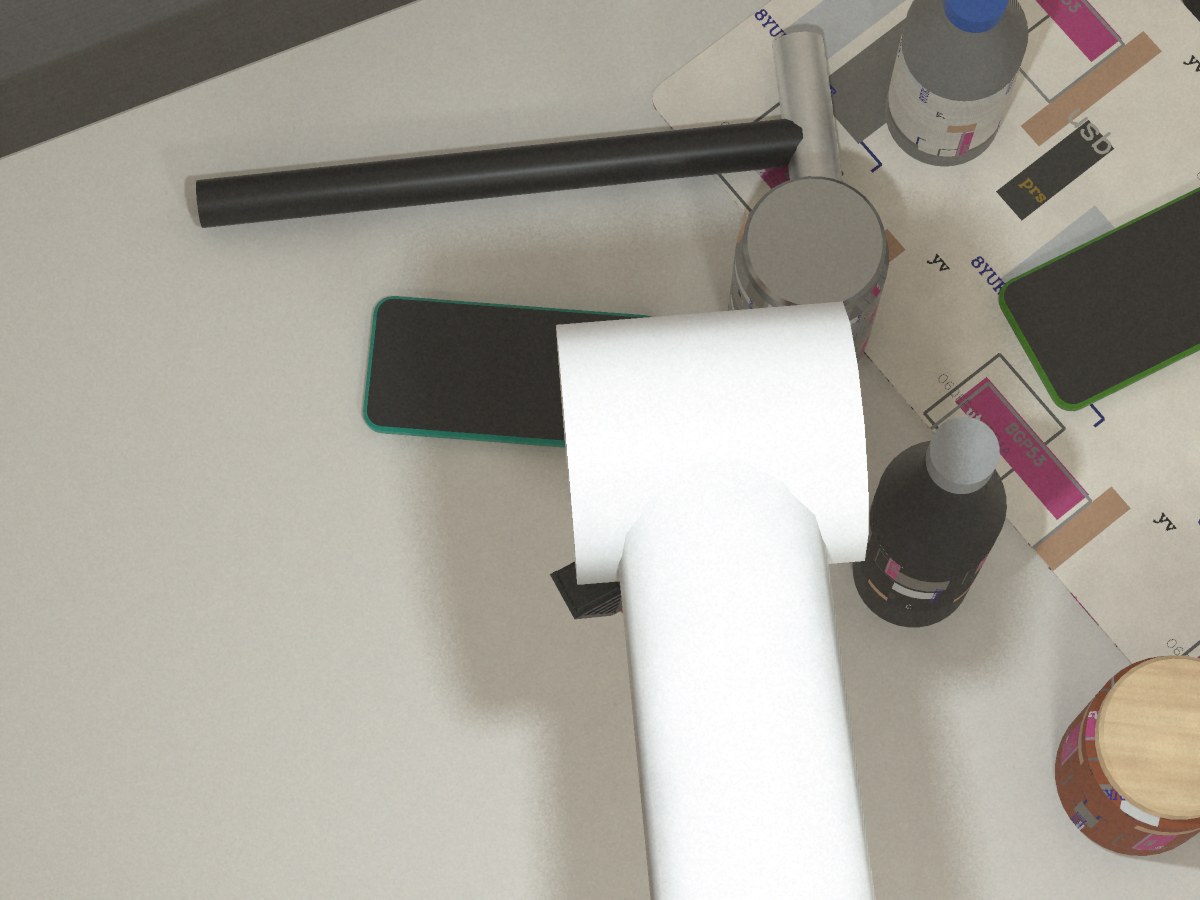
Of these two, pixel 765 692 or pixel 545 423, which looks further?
pixel 545 423

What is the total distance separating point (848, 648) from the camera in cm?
148.3

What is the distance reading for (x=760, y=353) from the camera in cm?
105.6

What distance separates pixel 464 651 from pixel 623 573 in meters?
0.437

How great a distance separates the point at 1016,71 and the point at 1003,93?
0.054 feet

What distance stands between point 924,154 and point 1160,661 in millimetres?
322

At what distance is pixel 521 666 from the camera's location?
148.1 centimetres

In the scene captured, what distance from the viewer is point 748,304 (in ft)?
4.669

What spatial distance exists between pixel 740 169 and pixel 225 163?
26.9 cm

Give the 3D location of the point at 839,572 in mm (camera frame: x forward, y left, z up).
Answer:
(1493, -121, -62)

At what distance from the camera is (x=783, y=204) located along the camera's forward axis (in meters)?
1.404

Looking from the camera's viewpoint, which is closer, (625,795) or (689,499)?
(689,499)

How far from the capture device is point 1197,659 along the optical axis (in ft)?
4.441

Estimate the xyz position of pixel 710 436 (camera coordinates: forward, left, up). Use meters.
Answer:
(1.044, -0.039, 0.005)

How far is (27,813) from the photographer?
1.463m

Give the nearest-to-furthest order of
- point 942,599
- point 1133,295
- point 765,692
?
point 765,692
point 942,599
point 1133,295

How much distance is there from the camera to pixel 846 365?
1051 millimetres
